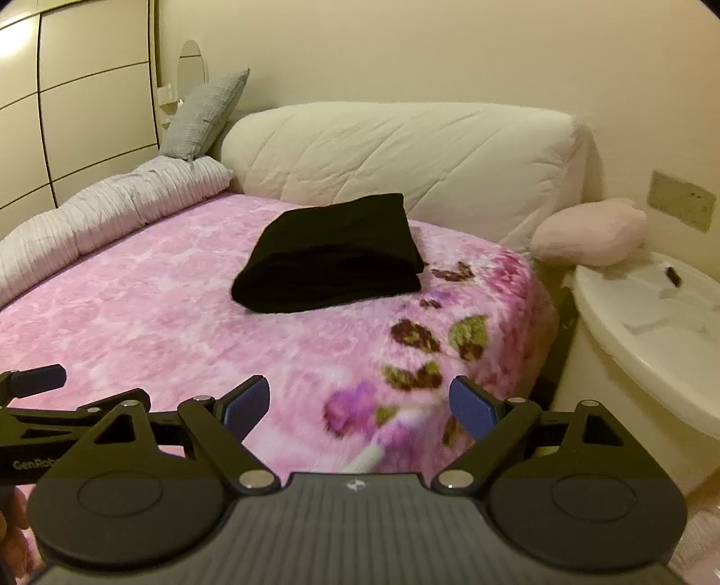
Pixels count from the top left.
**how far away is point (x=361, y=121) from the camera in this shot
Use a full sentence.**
The camera sees point (x=361, y=121) at a depth of 0.409 metres.

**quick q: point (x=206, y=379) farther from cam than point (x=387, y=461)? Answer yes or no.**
yes

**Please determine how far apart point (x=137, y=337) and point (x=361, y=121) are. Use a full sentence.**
The distance from point (x=137, y=337) to point (x=361, y=121) is 0.382 metres.

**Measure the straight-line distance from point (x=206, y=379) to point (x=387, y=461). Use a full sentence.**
The vector from point (x=206, y=379) to point (x=387, y=461) has a length of 0.142 metres.

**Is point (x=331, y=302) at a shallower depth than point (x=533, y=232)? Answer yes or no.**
yes

